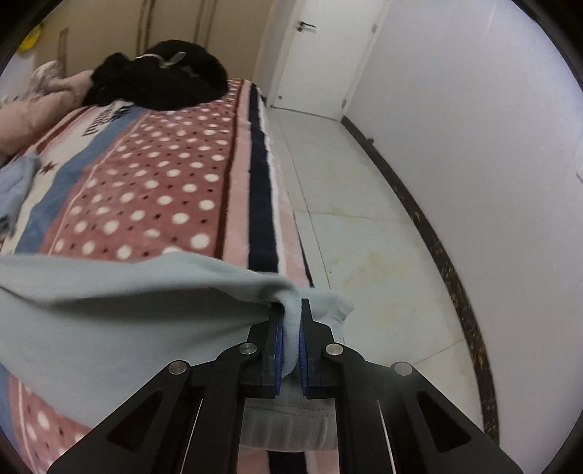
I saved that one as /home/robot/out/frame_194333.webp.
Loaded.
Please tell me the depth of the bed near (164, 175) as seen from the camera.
0.29 m.

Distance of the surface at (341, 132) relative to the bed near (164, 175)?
2.20 m.

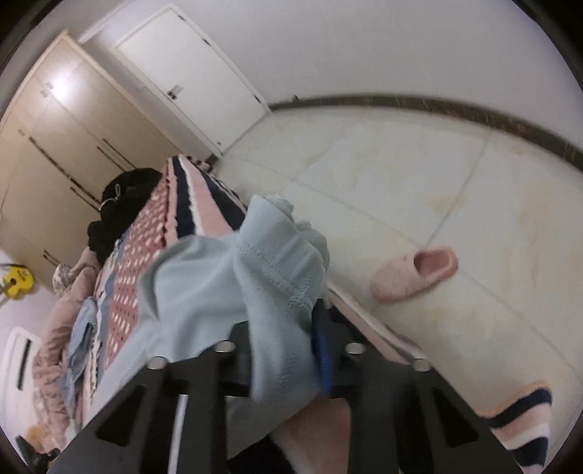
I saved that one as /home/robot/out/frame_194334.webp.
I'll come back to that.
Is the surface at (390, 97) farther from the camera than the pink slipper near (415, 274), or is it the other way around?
The surface at (390, 97).

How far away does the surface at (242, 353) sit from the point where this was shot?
0.08 m.

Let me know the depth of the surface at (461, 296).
0.45 m.

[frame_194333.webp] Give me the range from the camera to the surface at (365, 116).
1.84 m.

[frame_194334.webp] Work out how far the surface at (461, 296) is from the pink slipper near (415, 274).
0.15 m.

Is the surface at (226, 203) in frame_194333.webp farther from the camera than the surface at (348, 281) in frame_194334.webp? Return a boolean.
False

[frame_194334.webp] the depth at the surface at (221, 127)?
2.28 m.

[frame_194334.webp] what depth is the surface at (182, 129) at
2.06 m.

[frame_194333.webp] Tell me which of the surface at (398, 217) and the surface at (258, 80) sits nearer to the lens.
The surface at (398, 217).

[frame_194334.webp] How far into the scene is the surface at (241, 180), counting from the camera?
1.64 m.

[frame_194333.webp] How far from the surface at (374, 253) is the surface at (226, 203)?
0.94 m.

